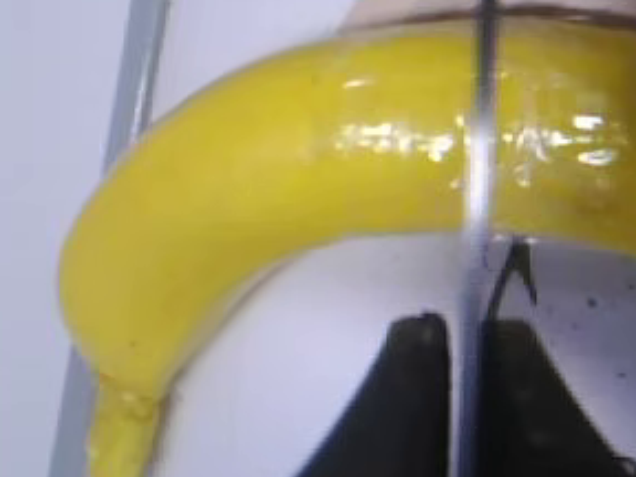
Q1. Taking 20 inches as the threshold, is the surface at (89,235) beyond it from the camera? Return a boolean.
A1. false

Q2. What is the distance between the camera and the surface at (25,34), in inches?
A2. 8.7 inches

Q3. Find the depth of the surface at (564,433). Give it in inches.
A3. 3.6 inches

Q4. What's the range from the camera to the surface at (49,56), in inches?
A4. 8.6 inches

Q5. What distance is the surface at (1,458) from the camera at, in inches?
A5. 9.4 inches

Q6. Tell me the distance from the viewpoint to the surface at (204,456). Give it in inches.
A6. 8.7 inches

